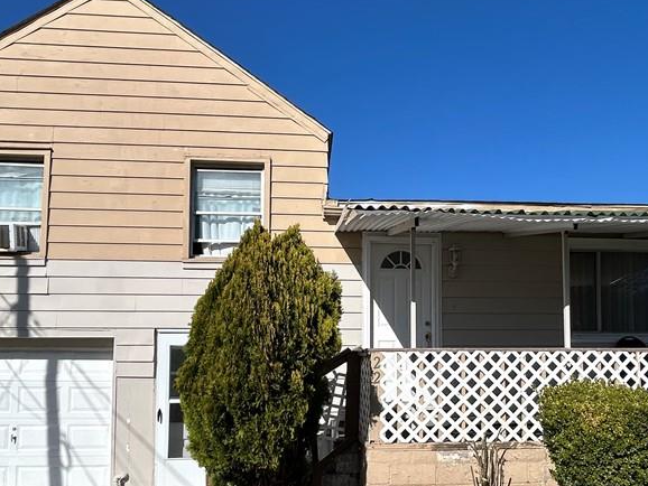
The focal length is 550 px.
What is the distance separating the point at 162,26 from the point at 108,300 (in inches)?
147

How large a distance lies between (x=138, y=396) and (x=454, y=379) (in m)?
4.10

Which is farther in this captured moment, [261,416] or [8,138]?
[8,138]

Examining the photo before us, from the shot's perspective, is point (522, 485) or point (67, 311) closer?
point (522, 485)

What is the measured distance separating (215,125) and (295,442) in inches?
181

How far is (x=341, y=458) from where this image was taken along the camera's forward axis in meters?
5.37

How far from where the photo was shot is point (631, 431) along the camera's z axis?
4.08 meters

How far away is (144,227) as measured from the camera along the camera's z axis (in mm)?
7344

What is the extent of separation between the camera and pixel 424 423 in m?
4.96

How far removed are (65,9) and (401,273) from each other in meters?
5.66

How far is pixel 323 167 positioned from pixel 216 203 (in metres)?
1.51

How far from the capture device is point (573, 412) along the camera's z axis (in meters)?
4.39

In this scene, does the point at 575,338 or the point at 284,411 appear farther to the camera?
the point at 575,338

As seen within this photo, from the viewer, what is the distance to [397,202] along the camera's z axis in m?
6.00

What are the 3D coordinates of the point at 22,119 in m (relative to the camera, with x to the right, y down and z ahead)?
(-3.88, -1.55, 7.66)

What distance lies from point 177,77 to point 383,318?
4.22m

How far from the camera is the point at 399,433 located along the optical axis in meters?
4.94

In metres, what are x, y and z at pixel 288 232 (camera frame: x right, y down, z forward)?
(-0.31, -0.07, 4.99)

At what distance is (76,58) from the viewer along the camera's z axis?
25.7 feet

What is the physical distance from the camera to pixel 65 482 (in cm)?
700

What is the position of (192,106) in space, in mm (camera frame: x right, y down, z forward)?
(-1722, -1752, 7700)
